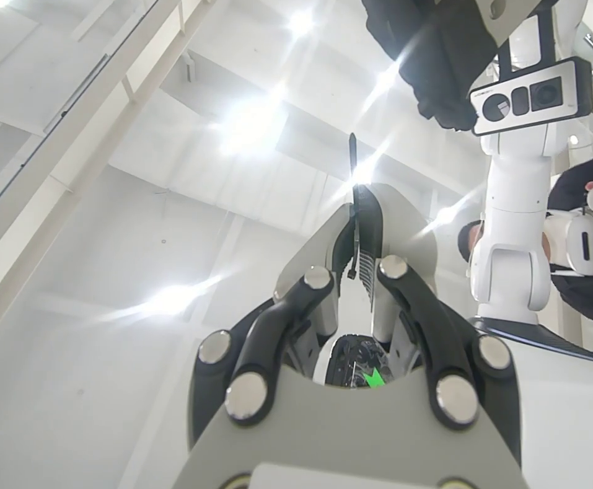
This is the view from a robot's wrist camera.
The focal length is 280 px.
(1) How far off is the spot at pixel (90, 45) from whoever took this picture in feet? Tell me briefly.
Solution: It's about 12.2 feet away.
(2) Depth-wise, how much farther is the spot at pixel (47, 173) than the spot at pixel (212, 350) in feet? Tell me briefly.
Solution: That's about 11.4 feet.
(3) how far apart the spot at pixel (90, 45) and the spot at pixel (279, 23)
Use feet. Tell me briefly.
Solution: About 10.2 feet apart.
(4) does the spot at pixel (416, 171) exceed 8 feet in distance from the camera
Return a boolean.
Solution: True
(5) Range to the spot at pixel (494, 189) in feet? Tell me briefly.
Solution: 1.2 feet, roughly.
